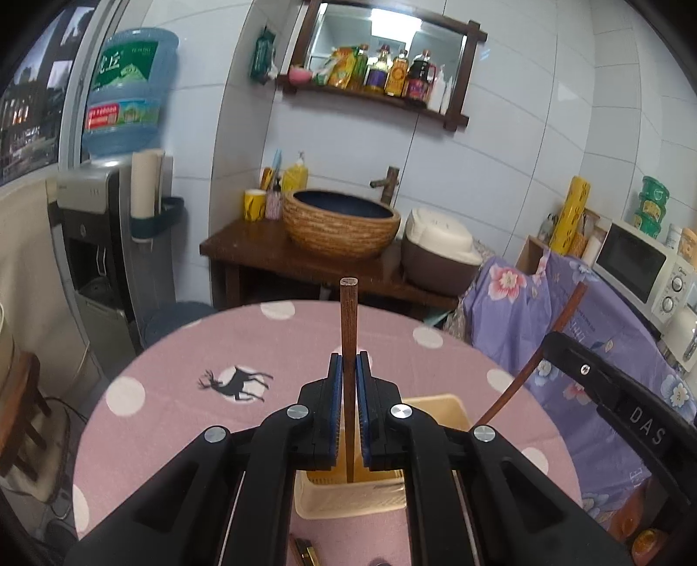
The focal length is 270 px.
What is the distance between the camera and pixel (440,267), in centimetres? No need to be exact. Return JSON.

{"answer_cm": 68}

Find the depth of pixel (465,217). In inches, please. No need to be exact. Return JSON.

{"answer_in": 43}

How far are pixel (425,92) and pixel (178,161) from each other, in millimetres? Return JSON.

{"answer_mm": 873}

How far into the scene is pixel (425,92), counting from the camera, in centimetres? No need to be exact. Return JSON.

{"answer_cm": 74}

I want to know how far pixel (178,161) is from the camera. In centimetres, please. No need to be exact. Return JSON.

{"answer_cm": 63}

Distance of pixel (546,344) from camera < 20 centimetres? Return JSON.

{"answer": true}

